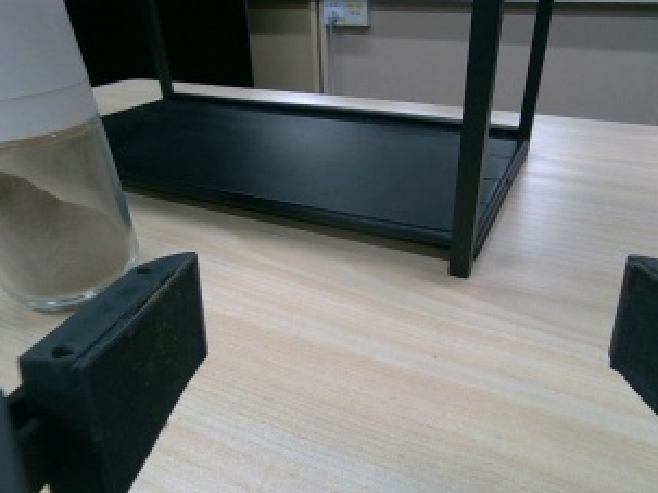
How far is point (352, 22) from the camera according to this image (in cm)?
140.4

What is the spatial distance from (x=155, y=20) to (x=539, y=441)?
662 millimetres

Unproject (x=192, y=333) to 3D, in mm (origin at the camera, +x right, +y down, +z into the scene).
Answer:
(-26, 17, 94)

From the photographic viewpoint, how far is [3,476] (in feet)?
0.156

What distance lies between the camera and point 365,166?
1.340 feet

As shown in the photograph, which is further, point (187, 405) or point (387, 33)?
point (387, 33)

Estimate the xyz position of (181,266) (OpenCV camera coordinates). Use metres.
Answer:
(-0.026, 0.004, 0.087)

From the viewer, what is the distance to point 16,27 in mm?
188

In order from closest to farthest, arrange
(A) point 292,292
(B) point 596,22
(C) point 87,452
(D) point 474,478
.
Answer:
(C) point 87,452
(D) point 474,478
(A) point 292,292
(B) point 596,22

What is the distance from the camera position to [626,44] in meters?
1.152

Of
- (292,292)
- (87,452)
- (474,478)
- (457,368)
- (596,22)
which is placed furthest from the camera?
(596,22)

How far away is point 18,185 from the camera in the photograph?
0.708 feet

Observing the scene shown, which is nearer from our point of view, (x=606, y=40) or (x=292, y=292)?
(x=292, y=292)

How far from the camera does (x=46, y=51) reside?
20.0 cm

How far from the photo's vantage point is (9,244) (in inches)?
9.06

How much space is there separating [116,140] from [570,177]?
0.444m

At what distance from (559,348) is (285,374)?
128 millimetres

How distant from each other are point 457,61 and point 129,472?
1.443 meters

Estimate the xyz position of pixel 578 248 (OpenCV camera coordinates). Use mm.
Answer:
(163, 1, 297)

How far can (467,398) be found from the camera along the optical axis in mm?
194

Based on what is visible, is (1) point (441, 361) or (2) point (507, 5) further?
(2) point (507, 5)

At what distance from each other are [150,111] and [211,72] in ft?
2.916

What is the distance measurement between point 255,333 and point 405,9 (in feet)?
4.383
